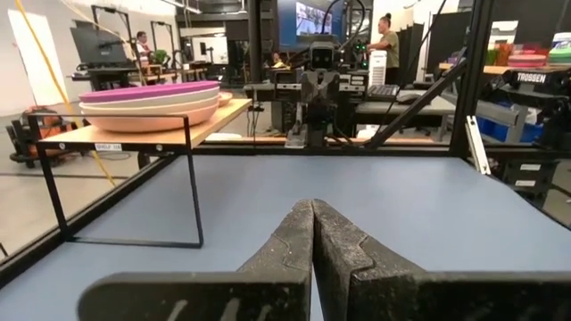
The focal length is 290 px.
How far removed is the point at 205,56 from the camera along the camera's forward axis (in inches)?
161.15

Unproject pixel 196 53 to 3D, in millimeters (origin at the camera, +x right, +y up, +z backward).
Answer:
(-1294, 1555, -4090)

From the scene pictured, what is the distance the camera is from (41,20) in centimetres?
372.3

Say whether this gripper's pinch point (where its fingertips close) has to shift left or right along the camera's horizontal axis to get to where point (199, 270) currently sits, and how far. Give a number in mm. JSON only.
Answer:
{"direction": "left", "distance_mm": 117}

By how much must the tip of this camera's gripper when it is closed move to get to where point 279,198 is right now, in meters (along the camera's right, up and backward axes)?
(-0.025, -0.044, -0.412)

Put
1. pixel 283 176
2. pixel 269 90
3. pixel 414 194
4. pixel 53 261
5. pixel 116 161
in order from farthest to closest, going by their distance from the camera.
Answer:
pixel 116 161
pixel 269 90
pixel 283 176
pixel 414 194
pixel 53 261

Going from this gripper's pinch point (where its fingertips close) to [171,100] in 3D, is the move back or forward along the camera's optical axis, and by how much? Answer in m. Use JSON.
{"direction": "forward", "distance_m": 0.257}

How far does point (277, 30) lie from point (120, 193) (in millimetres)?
686

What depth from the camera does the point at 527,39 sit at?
2.291 m

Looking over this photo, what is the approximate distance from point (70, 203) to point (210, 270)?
2.361m

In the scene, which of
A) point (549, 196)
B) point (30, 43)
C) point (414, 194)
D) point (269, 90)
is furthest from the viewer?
point (30, 43)

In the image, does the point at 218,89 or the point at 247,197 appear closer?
the point at 218,89

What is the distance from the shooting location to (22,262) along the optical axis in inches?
13.72

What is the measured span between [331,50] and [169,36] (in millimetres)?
4203

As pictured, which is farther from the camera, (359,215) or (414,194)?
(414,194)

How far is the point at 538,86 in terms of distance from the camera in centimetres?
74.6

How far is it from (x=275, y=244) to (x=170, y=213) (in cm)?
45.5

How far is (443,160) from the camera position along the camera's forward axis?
0.695 metres

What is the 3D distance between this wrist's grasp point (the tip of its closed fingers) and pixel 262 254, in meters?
0.048

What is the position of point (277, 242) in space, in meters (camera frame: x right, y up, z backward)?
(-0.003, -0.019, -0.070)

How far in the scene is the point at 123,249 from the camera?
0.388 meters

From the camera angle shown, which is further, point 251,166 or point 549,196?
point 549,196

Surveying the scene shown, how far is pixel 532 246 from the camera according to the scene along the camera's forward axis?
0.374 m

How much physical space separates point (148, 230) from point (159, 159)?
300 mm

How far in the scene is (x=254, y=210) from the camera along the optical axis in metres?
0.481

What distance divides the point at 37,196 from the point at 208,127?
2.644m

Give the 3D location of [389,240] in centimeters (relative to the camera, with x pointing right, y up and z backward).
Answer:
(14.0, -10.6, -39.6)
